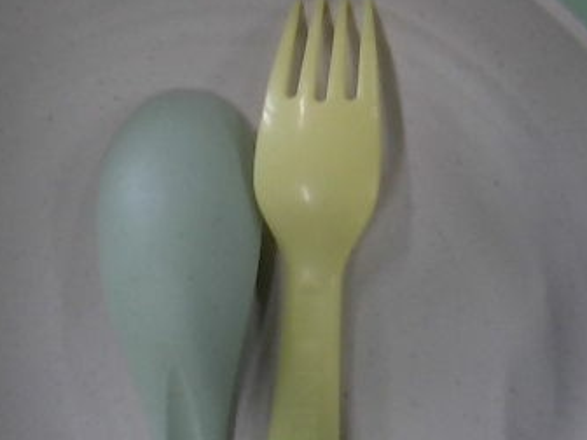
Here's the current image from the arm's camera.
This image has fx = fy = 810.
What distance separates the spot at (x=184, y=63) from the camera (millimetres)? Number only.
178
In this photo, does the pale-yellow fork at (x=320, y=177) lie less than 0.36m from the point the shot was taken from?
yes
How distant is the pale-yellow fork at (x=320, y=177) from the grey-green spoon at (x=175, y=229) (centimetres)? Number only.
3.2
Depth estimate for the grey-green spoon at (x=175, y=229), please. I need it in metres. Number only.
0.169
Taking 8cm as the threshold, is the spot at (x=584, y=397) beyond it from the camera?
yes
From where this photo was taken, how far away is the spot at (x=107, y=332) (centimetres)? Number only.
18.2
